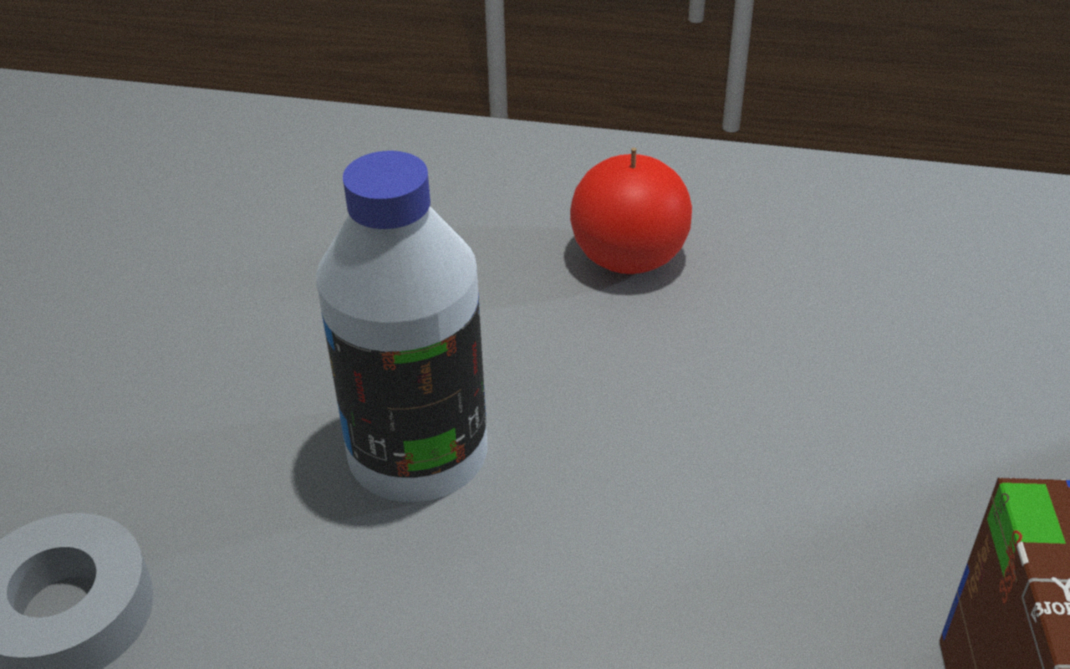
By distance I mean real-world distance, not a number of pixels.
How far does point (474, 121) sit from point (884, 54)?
5.317 ft

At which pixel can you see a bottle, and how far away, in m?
[404,335], 0.435 m

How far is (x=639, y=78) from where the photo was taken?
82.61 inches

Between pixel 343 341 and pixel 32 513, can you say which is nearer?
pixel 343 341

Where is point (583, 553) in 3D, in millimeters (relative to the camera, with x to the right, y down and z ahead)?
(19, 86, 474)

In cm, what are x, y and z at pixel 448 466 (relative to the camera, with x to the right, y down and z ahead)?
(-3.5, 5.3, 48.7)

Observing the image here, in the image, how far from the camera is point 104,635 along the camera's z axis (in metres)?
0.431

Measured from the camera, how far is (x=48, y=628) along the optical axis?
42.9 cm

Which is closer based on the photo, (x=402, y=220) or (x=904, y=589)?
(x=402, y=220)

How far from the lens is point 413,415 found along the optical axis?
462mm

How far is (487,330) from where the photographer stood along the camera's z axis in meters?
0.574

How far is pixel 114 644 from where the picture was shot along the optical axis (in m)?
0.437

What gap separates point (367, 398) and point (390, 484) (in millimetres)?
48

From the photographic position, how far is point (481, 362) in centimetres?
47.9

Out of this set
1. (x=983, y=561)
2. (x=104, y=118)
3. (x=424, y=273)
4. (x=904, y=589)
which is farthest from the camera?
(x=104, y=118)

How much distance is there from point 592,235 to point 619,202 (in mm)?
21

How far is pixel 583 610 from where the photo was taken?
1.489ft

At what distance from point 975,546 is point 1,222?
51.5cm
